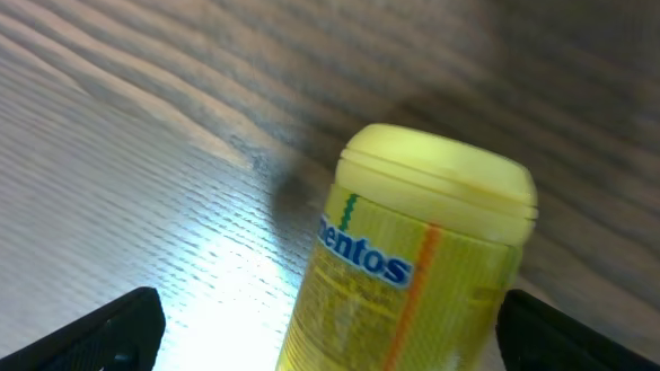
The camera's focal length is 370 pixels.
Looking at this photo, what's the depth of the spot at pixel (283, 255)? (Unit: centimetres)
14.8 centimetres
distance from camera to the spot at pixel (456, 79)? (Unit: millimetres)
137 millimetres
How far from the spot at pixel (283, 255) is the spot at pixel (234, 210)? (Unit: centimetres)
2.7 centimetres
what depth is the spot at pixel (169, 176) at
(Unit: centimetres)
14.9 centimetres
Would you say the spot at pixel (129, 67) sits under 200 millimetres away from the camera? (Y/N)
Y
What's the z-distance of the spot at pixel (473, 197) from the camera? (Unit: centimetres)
8.5 centimetres
